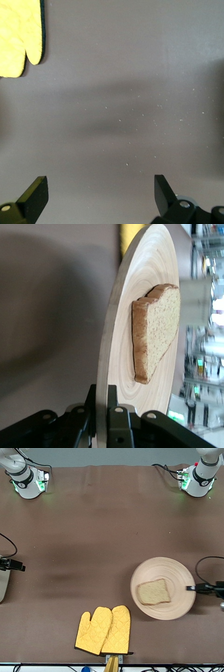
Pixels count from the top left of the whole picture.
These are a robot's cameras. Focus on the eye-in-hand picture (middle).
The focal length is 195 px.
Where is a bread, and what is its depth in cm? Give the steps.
Position in the image: (156, 332)
Edges: (156, 285), (156, 367)
Size in pixels = 367 - 285 = 82 px
Physical size ≈ 11.4 cm
Distance = focal length · physical size / size in pixels = 195 · 11.4 / 82 = 27.1 cm
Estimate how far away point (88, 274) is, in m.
0.30
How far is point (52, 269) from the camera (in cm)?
23.4
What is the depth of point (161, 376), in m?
0.34
